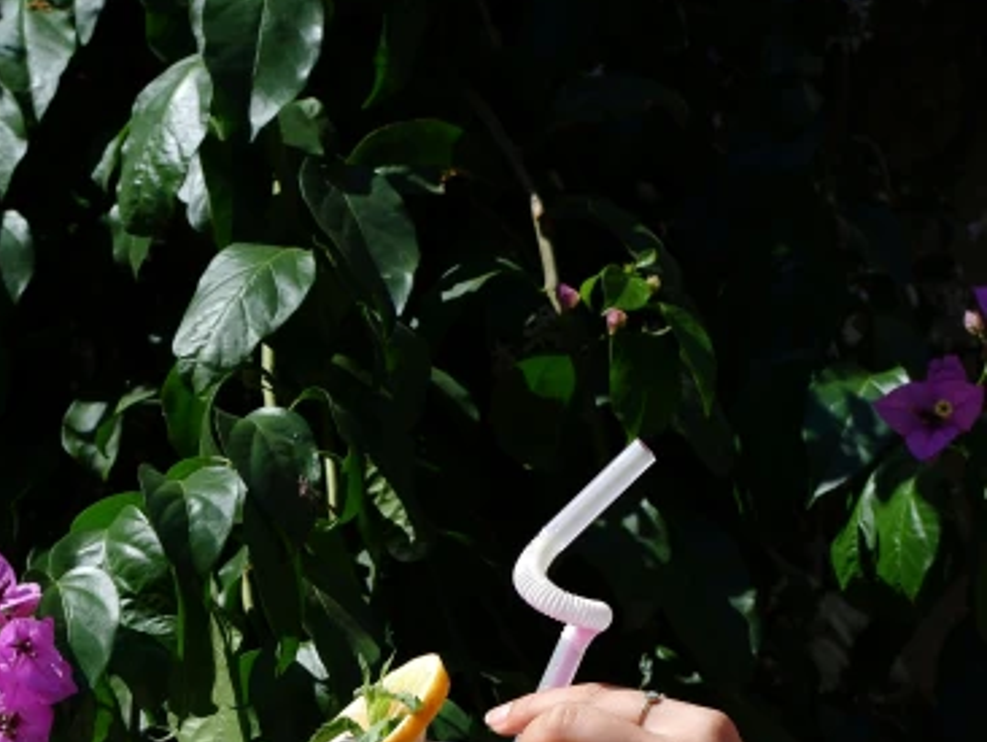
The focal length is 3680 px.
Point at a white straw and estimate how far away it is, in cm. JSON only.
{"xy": [559, 540], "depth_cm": 129.3}
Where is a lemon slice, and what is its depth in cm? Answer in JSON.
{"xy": [378, 724], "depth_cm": 131.5}
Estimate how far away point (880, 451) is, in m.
1.779
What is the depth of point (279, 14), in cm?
169.2
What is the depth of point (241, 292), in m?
1.647
